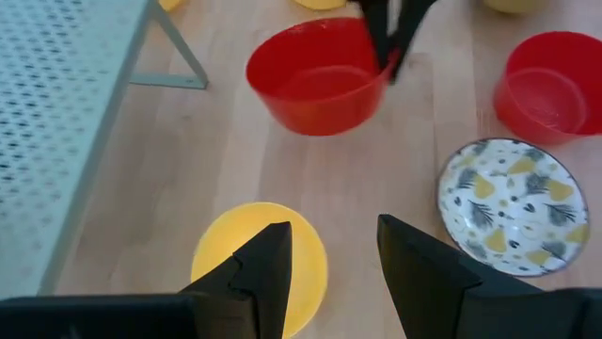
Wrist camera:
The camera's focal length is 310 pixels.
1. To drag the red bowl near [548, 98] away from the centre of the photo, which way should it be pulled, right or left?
right
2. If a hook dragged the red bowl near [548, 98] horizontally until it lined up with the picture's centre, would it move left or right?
left
